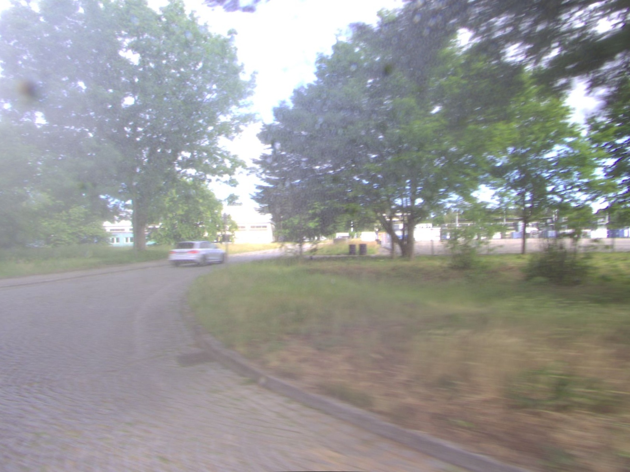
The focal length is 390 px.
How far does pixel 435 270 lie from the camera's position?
13046 mm

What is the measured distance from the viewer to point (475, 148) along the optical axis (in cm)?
761

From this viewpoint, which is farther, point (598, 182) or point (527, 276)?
point (598, 182)

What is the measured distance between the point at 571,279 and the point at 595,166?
15.0 m

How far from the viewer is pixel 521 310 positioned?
5.66m

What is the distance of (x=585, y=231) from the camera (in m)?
8.95

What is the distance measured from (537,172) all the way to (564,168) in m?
1.14

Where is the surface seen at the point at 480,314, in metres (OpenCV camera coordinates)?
(2.65, 1.22, 6.14)

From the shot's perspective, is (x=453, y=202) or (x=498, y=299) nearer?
(x=498, y=299)

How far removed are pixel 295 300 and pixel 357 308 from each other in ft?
3.89

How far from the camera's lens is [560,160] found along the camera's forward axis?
18.2 meters

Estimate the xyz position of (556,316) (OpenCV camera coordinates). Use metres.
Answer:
(3.50, 1.12, 5.55)

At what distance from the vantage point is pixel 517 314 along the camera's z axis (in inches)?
214

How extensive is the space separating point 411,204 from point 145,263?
1694 cm

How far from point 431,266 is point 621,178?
13153 mm

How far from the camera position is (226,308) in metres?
7.54

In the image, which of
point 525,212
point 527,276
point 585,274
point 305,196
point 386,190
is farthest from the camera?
point 525,212

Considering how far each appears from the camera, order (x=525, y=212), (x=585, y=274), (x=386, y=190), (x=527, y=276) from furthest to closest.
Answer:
1. (x=525, y=212)
2. (x=386, y=190)
3. (x=527, y=276)
4. (x=585, y=274)

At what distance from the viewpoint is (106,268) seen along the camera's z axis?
2037cm

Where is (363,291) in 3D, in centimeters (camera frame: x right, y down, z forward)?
(108, 119, 863)

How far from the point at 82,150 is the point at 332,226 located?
54.0ft

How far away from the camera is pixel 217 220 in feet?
193
